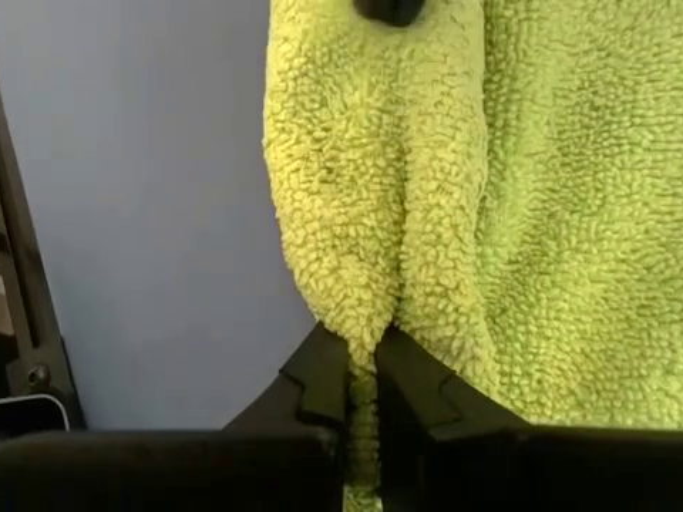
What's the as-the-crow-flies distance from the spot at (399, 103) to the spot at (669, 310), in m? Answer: Approximately 0.084 metres.
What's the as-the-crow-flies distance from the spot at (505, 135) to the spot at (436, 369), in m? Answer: Approximately 0.077 metres.
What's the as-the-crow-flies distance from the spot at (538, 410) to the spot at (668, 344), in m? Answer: Approximately 0.036 metres.
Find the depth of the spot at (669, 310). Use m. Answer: Approximately 0.119 metres.
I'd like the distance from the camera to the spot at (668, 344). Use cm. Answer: Approximately 11.8 centimetres.
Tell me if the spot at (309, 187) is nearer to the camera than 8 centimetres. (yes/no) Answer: No.
